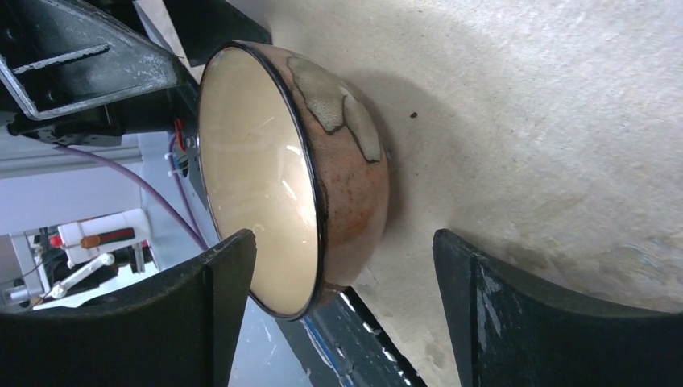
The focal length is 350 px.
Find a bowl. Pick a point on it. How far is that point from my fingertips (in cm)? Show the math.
Where the fingertips would meet: at (344, 235), depth ≈ 15.0 cm
Bowl: at (292, 157), depth ≈ 21.4 cm
Ahead = object depth − fingertip depth = 21.4 − 15.0 = 6.4 cm
Right of the fingertips ≈ -3.2 cm
Down from the fingertips ≈ -4.1 cm
Straight-line distance = √(ahead² + right² + down²) = √(6.4² + (-3.2)² + (-4.1)²) = 8.2 cm
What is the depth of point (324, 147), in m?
0.12
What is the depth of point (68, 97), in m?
0.18
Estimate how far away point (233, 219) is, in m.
0.21
